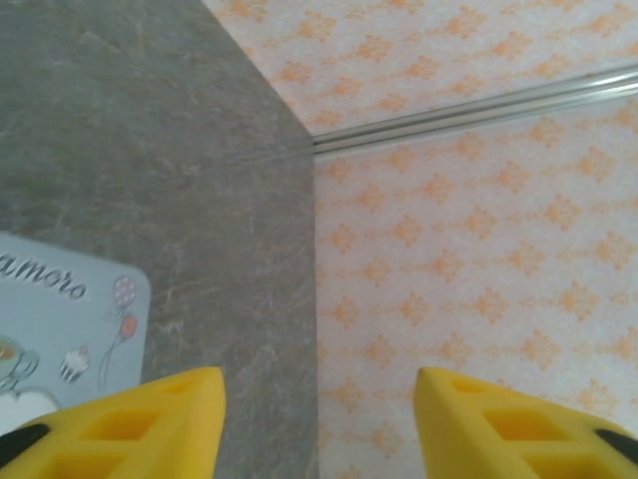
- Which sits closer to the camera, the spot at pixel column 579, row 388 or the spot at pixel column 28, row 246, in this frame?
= spot at pixel column 28, row 246
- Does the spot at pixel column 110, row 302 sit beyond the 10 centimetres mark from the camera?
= Yes.
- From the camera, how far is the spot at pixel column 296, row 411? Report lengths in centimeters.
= 56.2
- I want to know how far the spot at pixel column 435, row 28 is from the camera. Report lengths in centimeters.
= 52.9
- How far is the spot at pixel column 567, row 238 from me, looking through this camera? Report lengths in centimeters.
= 61.7
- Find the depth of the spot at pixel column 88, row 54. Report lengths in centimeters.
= 29.7
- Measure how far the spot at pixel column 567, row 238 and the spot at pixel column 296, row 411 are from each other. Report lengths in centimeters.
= 49.8
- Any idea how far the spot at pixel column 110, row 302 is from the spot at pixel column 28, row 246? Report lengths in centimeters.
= 5.0
